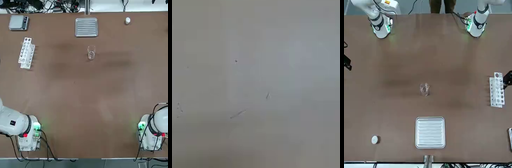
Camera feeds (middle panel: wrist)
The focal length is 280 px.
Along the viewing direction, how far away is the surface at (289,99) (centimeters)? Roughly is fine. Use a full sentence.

The surface at (289,99) lies at roughly 60 cm from the camera.

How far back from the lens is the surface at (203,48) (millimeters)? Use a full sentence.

From where the picture was taken, the surface at (203,48) is about 601 mm away.

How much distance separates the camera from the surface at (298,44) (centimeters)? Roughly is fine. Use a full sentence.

Looking through the camera, the surface at (298,44) is about 60 cm away.

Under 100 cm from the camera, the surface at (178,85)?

Yes

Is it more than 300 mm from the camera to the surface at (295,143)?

Yes

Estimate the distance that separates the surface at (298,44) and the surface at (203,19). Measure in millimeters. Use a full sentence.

The distance from the surface at (298,44) to the surface at (203,19) is 208 mm.

